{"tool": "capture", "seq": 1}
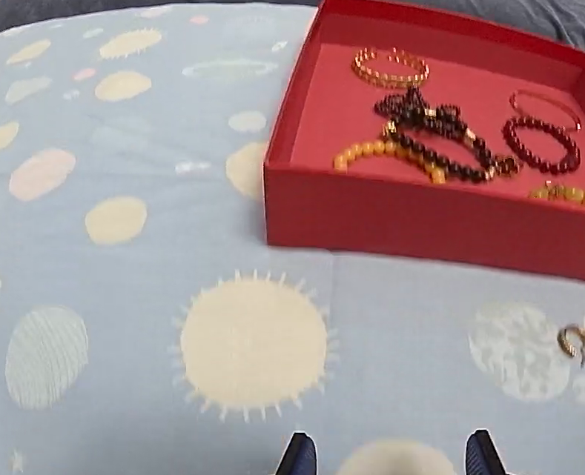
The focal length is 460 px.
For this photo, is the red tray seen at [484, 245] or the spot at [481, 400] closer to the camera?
spot at [481, 400]
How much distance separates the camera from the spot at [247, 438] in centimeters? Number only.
15.6
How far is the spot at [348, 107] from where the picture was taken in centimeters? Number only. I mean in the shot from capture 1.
30.4
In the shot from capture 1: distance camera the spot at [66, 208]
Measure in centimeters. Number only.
23.8
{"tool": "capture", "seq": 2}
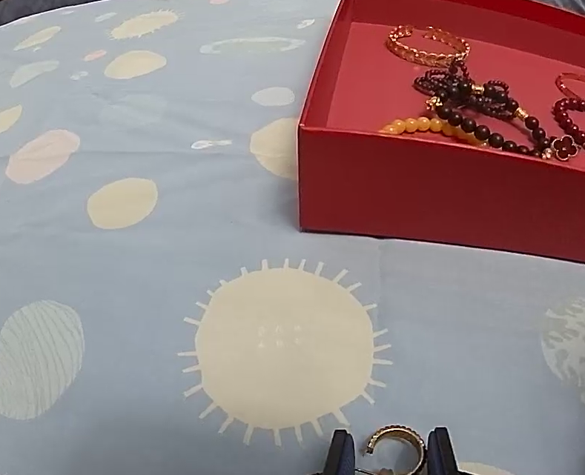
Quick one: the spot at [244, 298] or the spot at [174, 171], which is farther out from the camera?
spot at [174, 171]
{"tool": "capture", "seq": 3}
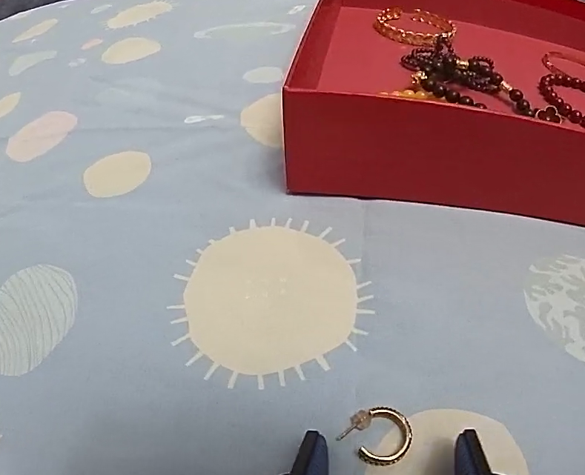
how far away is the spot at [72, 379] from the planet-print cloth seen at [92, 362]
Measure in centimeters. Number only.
1.0
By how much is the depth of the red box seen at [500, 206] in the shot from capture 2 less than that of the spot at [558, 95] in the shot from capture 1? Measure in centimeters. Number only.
19.5
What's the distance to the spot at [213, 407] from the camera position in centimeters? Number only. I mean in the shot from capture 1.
16.4
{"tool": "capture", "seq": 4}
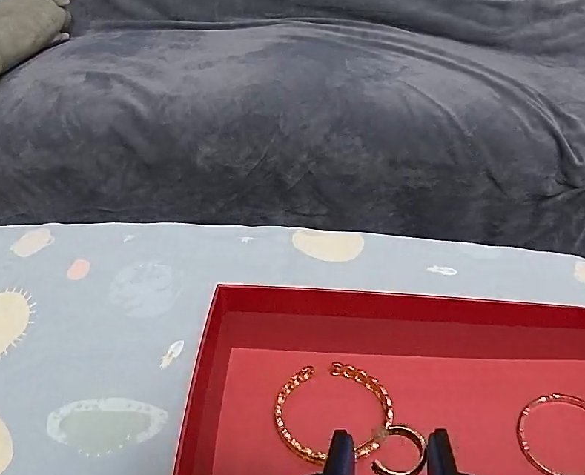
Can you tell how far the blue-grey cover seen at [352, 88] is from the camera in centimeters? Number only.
70.3
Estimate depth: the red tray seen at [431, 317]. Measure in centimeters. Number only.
22.4
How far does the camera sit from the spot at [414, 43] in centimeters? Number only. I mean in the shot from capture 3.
29.4
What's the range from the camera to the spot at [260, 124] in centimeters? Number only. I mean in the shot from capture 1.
28.7
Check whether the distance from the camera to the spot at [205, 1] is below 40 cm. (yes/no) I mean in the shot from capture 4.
No.
